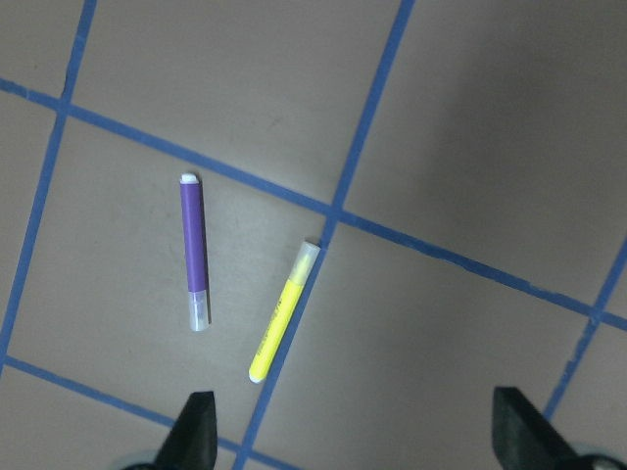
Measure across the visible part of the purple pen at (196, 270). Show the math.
Physical size: about 13.7 cm
Endpoints: (189, 173), (201, 330)
Size in pixels = sqrt((201 - 189)^2 + (330 - 173)^2) = 157 px
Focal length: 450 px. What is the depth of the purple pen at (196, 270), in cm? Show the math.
Depth = focal length * physical size / size in pixels = 450 * 13.7 / 157 = 39.3 cm
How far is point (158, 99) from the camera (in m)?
0.374
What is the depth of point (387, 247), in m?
0.388
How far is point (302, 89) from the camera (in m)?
0.368
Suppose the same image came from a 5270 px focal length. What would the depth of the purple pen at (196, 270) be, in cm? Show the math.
Depth = focal length * physical size / size in pixels = 5270 * 13.7 / 157 = 459.9 cm
